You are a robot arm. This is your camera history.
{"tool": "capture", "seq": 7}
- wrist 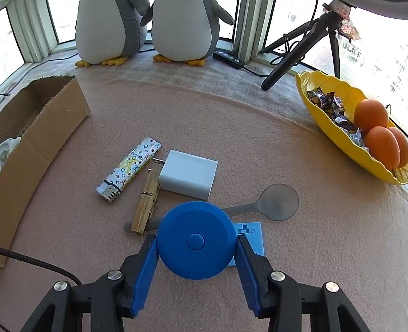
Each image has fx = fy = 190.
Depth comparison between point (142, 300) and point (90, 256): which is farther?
point (90, 256)
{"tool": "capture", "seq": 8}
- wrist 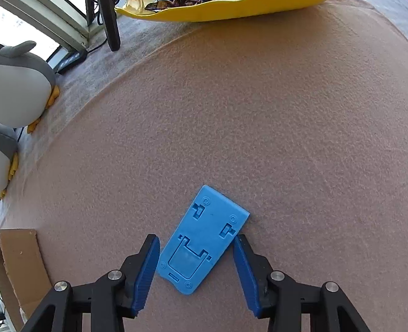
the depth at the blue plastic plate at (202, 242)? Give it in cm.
12.0
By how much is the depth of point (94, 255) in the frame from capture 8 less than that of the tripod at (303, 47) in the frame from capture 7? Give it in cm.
7.9
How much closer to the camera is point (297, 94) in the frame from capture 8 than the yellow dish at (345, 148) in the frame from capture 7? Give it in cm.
6.2
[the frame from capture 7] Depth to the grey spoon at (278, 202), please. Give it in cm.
16.9
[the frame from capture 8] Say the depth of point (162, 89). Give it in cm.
16.3
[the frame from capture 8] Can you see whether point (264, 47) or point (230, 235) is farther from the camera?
point (264, 47)
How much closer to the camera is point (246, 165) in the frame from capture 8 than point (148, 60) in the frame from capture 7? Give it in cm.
20.9
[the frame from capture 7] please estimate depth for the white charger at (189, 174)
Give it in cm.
16.5
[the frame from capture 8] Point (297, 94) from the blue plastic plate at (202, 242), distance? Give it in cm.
13.3
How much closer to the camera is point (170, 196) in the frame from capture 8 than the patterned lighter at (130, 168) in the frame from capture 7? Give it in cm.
4.0
